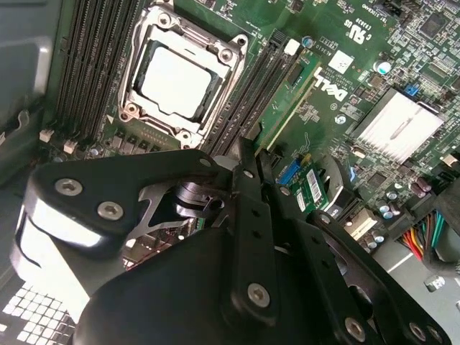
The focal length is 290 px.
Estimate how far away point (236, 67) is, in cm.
20.1
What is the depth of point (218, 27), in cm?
19.1
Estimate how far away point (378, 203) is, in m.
0.251
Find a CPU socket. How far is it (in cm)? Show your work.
Position in the image: (182, 73)
Endpoints: (152, 126), (199, 27)
Apparent span = √((199 - 152)² + (126 - 27)²) = 110 px
Physical span ≈ 8.2 cm
Depth = focal length · physical span / apparent span = 290 · 8.2 / 110 = 21.6 cm
